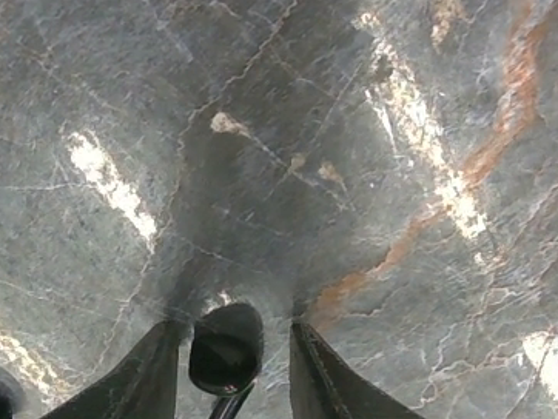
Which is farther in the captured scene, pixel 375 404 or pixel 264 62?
pixel 264 62

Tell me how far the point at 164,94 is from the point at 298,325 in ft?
0.199

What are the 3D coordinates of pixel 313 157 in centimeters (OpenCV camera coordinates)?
(0.7, -1.1, 13.3)

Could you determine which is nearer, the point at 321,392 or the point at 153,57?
the point at 321,392

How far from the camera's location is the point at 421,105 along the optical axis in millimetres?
129

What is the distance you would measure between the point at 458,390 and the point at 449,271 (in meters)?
0.036

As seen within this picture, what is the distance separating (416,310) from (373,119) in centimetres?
4.9

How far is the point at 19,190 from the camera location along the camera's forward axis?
0.442ft

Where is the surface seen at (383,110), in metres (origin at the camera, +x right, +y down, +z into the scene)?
(0.022, -0.020, 0.129)

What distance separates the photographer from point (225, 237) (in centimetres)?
14.0

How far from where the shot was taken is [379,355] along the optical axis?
0.503 ft

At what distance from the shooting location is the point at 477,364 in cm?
15.5

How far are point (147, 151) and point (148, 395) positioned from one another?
0.181 ft

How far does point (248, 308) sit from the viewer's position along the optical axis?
0.484ft

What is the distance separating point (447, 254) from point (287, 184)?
4.1 cm

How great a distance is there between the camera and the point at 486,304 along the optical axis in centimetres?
14.8

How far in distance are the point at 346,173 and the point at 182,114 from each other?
0.038 m

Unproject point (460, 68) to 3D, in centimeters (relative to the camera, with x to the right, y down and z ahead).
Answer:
(3.6, -2.8, 12.6)

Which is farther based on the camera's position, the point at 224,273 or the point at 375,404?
the point at 224,273

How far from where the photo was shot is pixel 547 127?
0.131 meters

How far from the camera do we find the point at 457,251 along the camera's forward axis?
0.466 ft

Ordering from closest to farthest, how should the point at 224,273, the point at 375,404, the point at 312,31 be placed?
the point at 375,404
the point at 312,31
the point at 224,273

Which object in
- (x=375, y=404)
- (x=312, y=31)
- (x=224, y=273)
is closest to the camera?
(x=375, y=404)
